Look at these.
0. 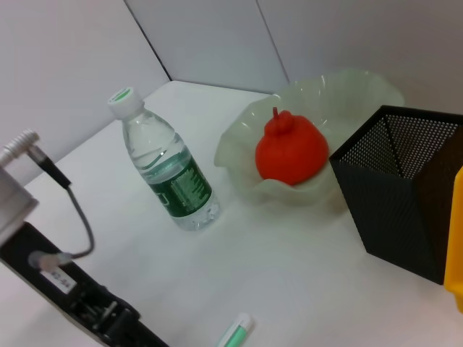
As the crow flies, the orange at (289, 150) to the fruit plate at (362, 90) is 118 millimetres.
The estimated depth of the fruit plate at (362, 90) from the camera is 511 millimetres.
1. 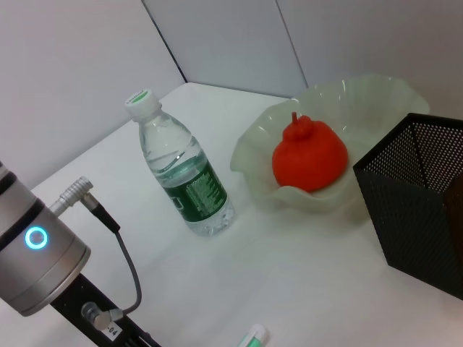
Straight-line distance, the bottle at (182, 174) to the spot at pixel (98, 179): 350 millimetres.
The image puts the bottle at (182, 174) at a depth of 455 millimetres.
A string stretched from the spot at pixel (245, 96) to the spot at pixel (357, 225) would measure 409 millimetres.
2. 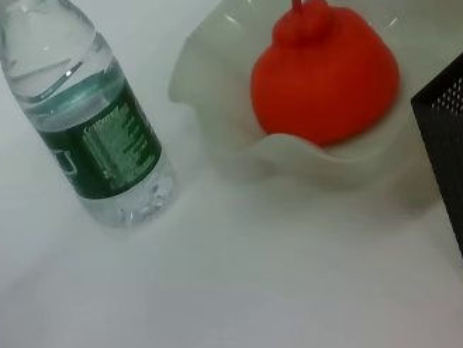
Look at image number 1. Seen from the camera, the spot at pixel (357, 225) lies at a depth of 423 millimetres.
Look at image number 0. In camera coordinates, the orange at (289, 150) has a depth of 477 millimetres.
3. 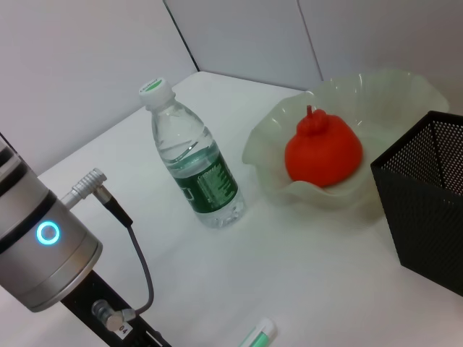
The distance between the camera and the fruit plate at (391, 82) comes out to 500 millimetres.
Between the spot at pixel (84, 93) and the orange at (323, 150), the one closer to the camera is the orange at (323, 150).
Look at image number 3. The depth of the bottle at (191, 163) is 447 millimetres.
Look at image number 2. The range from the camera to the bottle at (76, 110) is 447 millimetres.
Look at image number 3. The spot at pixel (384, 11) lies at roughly 474 millimetres from the camera.
